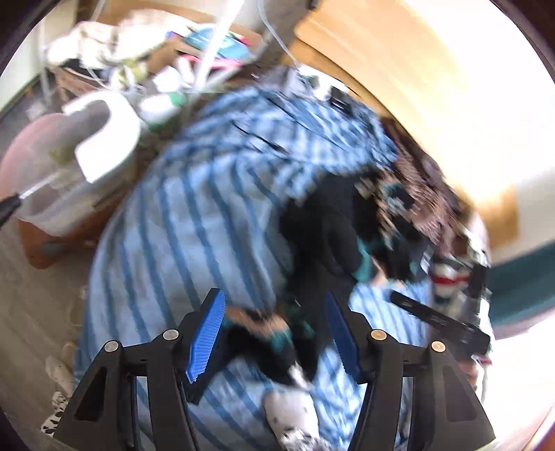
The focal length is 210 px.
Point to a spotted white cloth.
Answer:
(295,416)

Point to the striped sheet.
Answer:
[180, 226]

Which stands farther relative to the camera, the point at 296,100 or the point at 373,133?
the point at 373,133

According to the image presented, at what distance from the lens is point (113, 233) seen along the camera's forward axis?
9.90 inches

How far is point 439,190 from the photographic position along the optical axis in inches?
23.08

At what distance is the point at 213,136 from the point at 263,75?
10.89 inches

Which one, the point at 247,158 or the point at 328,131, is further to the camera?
the point at 328,131

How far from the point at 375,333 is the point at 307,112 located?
47.1cm

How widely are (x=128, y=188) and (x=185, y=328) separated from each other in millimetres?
460

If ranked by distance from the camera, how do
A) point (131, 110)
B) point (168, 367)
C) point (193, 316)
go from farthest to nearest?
point (131, 110), point (193, 316), point (168, 367)

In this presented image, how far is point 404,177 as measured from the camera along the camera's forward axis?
0.559 metres

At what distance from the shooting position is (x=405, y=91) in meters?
0.474

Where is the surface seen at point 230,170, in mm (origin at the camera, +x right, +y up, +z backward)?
(-71, 96, -314)

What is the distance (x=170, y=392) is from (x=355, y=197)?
0.437 m

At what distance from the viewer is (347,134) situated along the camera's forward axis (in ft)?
1.580

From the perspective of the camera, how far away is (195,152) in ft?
1.019

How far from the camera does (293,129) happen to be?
39.7 cm

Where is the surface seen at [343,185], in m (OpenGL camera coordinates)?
(0.134, 0.096, -0.407)

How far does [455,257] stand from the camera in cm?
60.4
